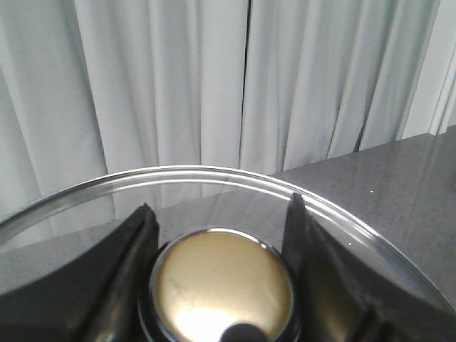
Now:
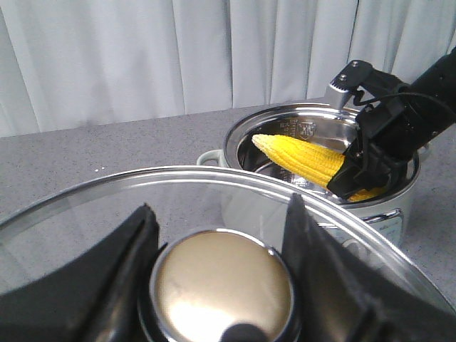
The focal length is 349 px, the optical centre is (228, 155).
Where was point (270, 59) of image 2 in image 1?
[154, 161]
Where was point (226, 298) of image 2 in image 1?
moved
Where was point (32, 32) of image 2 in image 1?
out of view
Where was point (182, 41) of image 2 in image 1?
[37, 155]
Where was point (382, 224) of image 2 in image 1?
out of view
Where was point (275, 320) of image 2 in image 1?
moved
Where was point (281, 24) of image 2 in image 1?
[163, 125]
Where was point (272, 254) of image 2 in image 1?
moved
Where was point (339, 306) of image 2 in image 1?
on the gripper
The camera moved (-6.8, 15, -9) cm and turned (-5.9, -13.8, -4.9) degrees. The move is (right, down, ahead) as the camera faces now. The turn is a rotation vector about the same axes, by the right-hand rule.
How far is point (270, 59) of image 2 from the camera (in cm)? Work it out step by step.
Match in image 1: (154, 161)
Lens distortion: small
With the camera's turn undone = (154, 161) rotated by (5.9, 13.8, 4.9) degrees = (240, 122)
Disparity in y = 122 - 59 = 63 px
Pixels from centre = 122 - 155 = -33 px
Depth = (focal length * move down - pixels from centre * move ahead) / disparity = (349 * 15 - (-33) * (-9)) / 63 = (5235 - 297) / 63 = 4938 / 63 = 78.4 cm
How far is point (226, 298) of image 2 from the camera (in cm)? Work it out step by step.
Match in image 1: it moved, so can't triangulate
Estimated depth ≈ 9.0 cm
